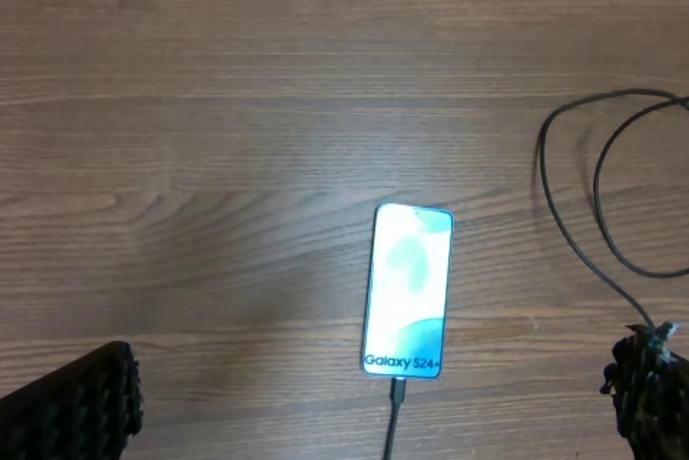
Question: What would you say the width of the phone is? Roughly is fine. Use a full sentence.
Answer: From the image, the width of the phone is estimated at 0.07 metres.

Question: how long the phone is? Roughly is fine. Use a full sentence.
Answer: The span of the phone along its longest direction is 0.16 metres.

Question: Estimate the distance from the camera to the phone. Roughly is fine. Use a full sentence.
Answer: The photo places the phone at a depth of 0.44 metres.

